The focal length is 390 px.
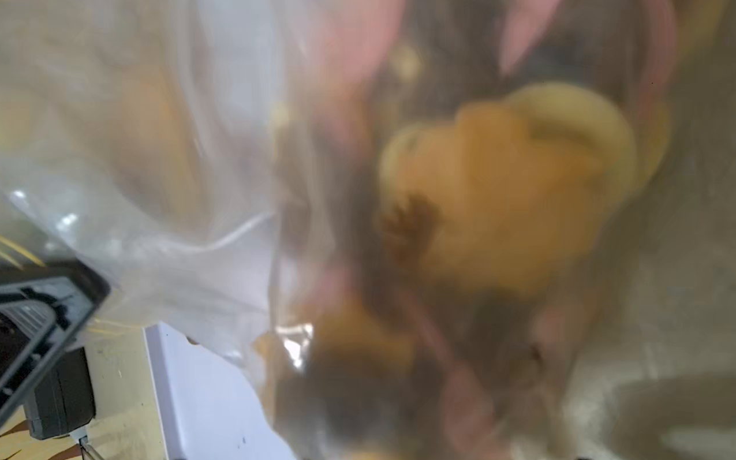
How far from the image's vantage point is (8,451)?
0.61 m

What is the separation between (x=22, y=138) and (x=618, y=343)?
17.7cm

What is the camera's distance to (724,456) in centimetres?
8.3

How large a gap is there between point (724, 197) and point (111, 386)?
587 millimetres

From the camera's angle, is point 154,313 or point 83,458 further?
point 83,458

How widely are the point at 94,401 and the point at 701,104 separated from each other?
0.72 m

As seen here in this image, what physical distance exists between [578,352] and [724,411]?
0.03 m

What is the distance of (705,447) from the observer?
0.279ft

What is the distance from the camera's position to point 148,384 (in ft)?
1.22

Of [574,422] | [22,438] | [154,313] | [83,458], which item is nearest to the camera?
[574,422]

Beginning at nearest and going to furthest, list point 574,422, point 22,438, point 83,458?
point 574,422
point 22,438
point 83,458

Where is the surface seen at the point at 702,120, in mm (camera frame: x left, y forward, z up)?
(-72, 83, 22)

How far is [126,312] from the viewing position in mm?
144

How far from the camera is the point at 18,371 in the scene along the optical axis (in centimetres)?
13.9

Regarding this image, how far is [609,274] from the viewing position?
0.318ft

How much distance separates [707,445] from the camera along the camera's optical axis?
0.278ft

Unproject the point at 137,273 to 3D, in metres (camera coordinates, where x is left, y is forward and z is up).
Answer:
(0.076, 0.129, -0.014)

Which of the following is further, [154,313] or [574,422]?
[154,313]

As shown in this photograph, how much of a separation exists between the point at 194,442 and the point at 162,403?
0.04m

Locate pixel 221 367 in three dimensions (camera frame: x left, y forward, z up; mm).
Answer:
(95, 250, -85)

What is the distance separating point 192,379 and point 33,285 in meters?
0.18

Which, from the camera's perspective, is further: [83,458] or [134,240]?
[83,458]

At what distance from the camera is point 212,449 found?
0.27 metres
